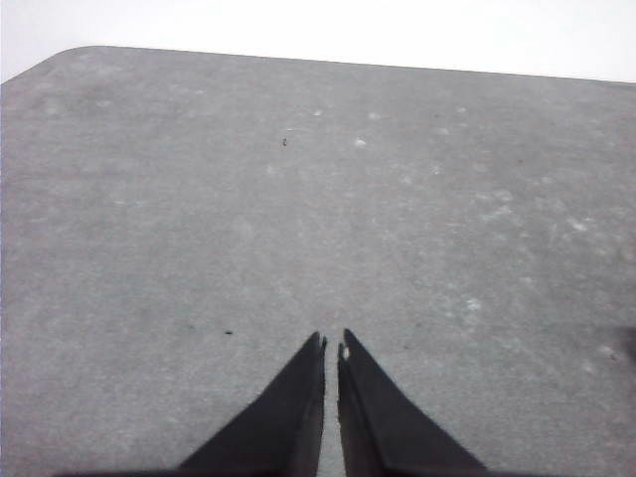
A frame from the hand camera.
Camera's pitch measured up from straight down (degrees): 53°
